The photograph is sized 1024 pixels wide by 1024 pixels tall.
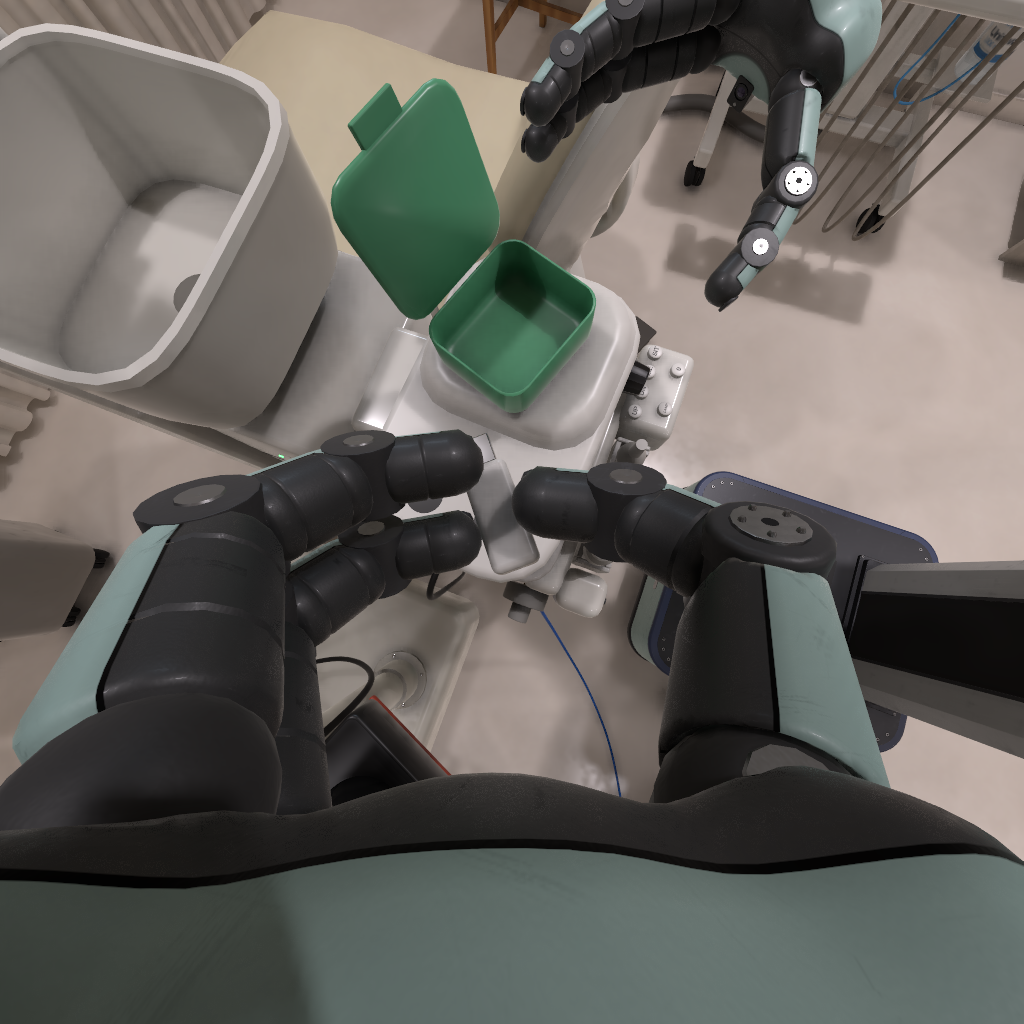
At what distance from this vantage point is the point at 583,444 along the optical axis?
295mm

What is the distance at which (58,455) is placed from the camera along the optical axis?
1.277m

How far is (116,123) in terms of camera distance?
37.2 cm

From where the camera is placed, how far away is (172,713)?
0.042m

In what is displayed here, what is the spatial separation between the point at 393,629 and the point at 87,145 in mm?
825

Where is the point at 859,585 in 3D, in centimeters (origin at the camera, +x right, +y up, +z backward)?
(75.0, -15.9, -85.7)

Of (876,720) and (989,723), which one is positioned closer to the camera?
(989,723)

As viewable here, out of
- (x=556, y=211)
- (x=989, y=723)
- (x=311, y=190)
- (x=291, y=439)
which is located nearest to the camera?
(x=311, y=190)

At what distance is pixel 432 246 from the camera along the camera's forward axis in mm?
238

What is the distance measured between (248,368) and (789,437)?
1.361 metres

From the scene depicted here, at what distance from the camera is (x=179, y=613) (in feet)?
0.177

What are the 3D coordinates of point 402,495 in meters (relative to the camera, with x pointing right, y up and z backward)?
(-0.032, 0.005, -0.118)

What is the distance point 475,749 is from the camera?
1.091m

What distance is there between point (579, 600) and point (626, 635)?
0.850 meters

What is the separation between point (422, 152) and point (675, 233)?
144.9 centimetres

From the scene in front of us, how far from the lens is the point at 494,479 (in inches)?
5.82

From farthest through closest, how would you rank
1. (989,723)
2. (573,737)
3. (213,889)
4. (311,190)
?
(573,737) → (989,723) → (311,190) → (213,889)

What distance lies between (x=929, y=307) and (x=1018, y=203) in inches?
19.22

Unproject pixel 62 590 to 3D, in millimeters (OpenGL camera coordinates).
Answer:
(-1229, -215, -1086)

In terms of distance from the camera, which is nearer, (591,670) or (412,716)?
(412,716)

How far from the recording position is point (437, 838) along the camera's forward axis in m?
0.028

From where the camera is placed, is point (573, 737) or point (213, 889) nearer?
point (213, 889)

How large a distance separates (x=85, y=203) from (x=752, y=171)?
1763 millimetres
